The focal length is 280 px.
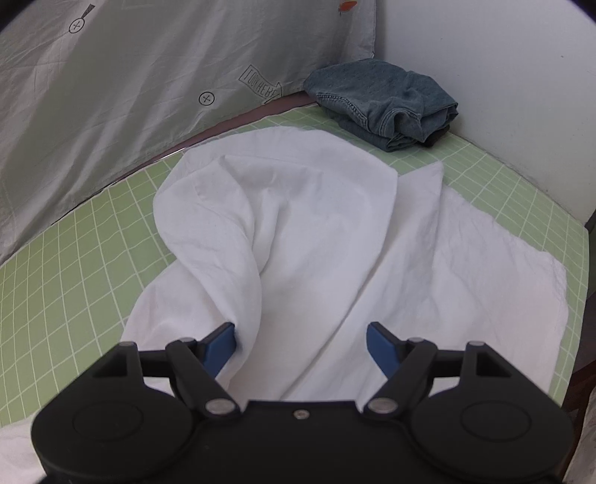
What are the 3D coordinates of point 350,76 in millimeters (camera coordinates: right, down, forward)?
(91, -376, 476)

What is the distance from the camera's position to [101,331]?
0.753 feet

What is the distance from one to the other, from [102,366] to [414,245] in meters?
0.282

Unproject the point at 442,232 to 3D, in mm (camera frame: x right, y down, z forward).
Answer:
(167, -32, 309)

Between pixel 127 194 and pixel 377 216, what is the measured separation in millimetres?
390

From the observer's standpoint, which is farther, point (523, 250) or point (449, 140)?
point (449, 140)

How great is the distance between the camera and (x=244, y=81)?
1.490ft

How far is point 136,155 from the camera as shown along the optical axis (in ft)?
1.347

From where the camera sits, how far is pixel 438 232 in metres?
0.307

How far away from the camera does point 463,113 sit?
50.0 cm

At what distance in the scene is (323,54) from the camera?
0.527 metres

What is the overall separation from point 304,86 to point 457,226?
410mm

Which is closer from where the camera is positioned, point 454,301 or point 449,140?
point 454,301

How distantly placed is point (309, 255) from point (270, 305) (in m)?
0.066

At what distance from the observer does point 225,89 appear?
1.452ft

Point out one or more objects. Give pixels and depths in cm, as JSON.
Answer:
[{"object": "green grid mat", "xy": [74, 261], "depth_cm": 29.1}]

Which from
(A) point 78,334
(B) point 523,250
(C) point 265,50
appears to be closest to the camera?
(A) point 78,334

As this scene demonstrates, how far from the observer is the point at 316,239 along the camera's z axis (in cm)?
29.5
